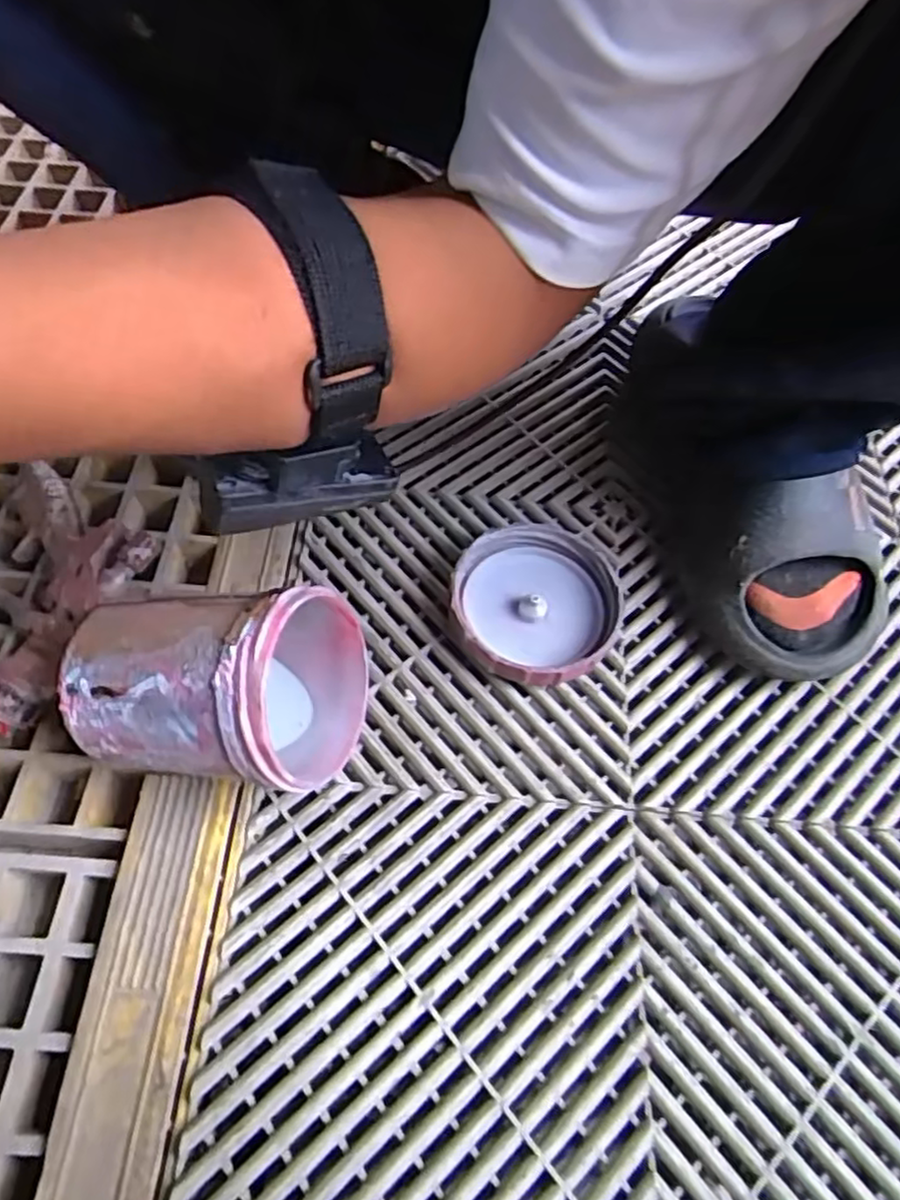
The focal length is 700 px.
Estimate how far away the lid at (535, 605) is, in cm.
40.6
